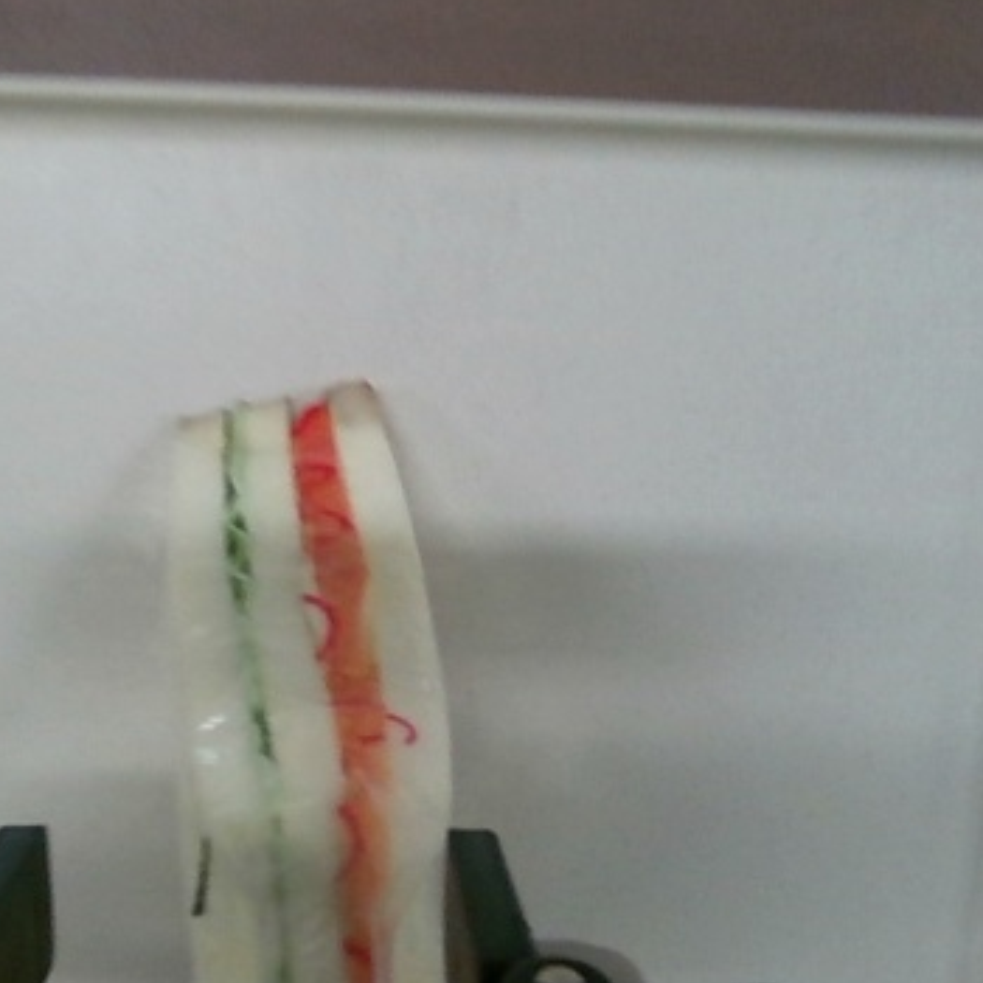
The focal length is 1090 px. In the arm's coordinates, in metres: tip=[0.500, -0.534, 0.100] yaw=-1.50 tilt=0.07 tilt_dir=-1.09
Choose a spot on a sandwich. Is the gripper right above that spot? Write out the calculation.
Sandwich: pixel (293, 765)
Where the gripper would land: (252, 792)
Offset right in the image ≈ 0.007 m
Offset up in the image ≈ 0.003 m
Image right, in the arm's axes = (cos(yaw), sin(yaw)) = (cos(-1.50), sin(-1.50)) = (0.071, -0.997)
Image up, in the arm's axes = (-sin(yaw), cos(yaw)) = (0.997, 0.071)
Move = offset right × image right + offset up × image up = 0.007 × (0.071, -0.997) + 0.003 × (0.997, 0.071) = (0.003, -0.007) m
Goal = tip + move = (0.500, -0.534) + (0.003, -0.007) = (0.503, -0.541) m
Distance to move = √(0.003² + (-0.007)²) = 0.008 m
Lined up (within 0.02 m)? 0.008 < 0.02, so yes
